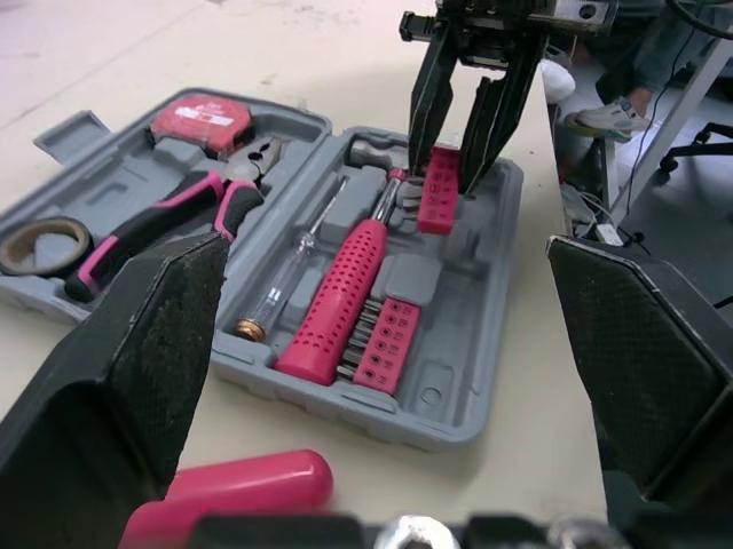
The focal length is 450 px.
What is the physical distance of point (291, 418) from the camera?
17.8cm

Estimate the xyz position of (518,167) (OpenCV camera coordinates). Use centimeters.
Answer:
(9.6, -6.8, 28.7)

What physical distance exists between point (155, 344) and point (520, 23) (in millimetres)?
201

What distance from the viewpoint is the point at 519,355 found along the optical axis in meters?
0.206

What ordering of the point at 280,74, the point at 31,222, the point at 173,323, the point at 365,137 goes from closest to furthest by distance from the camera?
the point at 173,323 < the point at 31,222 < the point at 365,137 < the point at 280,74

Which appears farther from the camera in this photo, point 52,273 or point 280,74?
point 280,74

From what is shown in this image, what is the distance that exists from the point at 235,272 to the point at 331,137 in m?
0.138

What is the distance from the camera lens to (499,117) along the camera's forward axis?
0.209 m

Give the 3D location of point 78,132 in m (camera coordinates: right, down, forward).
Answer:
(-0.175, -0.086, 0.270)

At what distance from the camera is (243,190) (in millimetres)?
255

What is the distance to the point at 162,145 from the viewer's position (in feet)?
0.926

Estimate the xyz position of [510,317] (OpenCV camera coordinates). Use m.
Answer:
(0.070, 0.022, 0.222)

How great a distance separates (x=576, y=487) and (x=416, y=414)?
6.4 centimetres

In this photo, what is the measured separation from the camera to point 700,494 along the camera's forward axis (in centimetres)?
6.1

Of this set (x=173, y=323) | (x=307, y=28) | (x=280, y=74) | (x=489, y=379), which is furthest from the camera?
(x=307, y=28)

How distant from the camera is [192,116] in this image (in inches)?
11.89

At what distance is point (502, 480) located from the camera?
0.543 feet

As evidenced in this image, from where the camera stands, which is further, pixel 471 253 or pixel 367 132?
pixel 367 132

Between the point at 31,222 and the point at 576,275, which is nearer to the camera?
the point at 576,275

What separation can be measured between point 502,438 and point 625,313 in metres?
0.121

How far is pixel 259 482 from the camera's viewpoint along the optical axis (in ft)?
0.479

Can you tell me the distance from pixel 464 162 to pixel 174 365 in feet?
0.586

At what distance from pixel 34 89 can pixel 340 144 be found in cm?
28.5
